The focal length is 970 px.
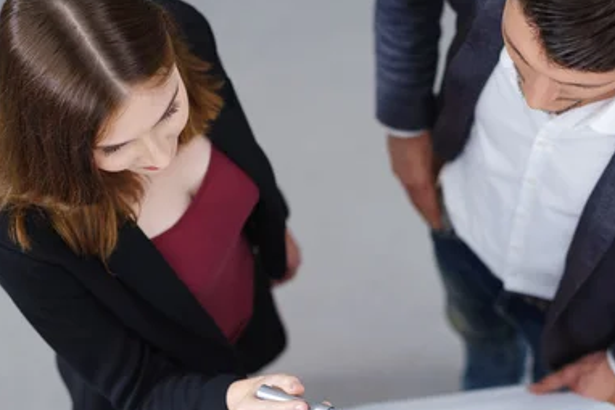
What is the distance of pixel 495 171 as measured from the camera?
1.11 m

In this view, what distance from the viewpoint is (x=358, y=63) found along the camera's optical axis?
205 cm

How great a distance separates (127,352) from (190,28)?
0.35 m

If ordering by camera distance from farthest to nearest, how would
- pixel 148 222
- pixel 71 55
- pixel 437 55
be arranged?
pixel 437 55 → pixel 148 222 → pixel 71 55

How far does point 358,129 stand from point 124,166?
114 cm

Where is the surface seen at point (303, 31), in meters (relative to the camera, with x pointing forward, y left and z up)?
(2.06, 0.01, 0.37)

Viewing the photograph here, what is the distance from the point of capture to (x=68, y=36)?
0.82m

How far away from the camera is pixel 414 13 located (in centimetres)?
116

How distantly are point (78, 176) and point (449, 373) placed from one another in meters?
1.13

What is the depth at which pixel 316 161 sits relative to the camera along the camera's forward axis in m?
2.01

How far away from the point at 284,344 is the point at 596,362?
0.45 meters

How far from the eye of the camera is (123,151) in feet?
2.95

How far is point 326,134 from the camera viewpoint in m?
2.02

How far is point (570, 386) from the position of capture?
129 cm

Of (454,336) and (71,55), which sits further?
(454,336)

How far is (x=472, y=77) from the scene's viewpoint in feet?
3.46

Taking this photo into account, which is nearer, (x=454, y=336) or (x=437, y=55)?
(x=437, y=55)

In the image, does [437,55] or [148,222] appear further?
[437,55]

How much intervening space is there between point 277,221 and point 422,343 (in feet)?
2.55

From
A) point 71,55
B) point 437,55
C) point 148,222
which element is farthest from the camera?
point 437,55

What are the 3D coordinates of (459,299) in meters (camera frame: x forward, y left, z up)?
(1.49, -0.23, -0.15)

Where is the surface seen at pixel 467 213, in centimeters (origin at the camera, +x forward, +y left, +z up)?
(127, -21, -1)

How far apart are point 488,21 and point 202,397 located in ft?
1.59
